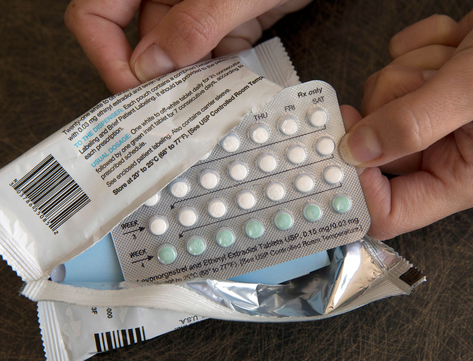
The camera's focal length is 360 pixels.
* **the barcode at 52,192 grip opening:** 2.0 cm
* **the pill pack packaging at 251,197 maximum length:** 9.4 cm
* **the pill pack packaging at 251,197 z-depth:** 12.7 cm
